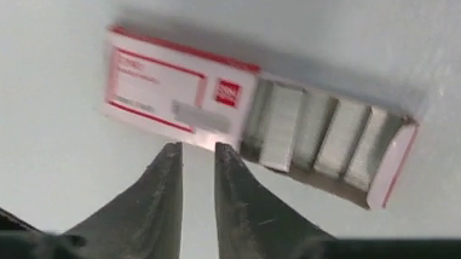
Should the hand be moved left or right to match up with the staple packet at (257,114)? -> Right
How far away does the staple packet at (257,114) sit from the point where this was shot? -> 19.3 cm
